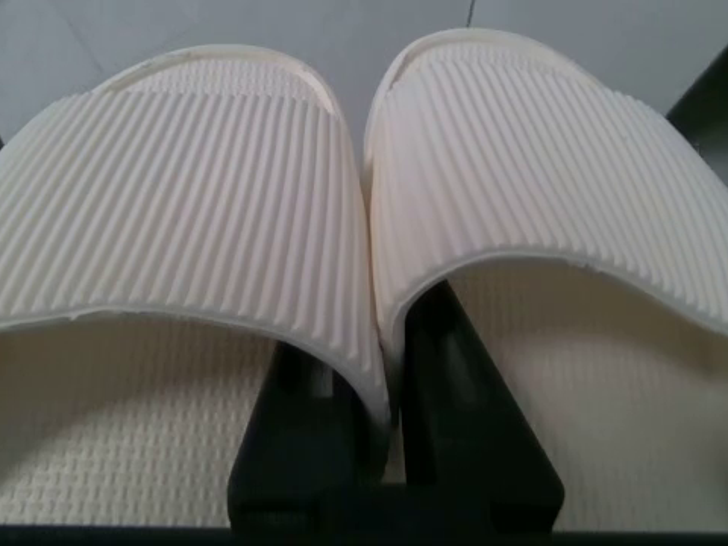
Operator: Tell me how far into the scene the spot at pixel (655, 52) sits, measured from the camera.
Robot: 47.0 cm
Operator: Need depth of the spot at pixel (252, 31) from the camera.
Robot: 87.2 cm
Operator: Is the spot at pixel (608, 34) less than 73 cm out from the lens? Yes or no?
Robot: yes
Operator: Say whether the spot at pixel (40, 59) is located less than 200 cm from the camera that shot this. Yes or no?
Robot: yes
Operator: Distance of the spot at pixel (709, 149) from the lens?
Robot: 60.0 cm
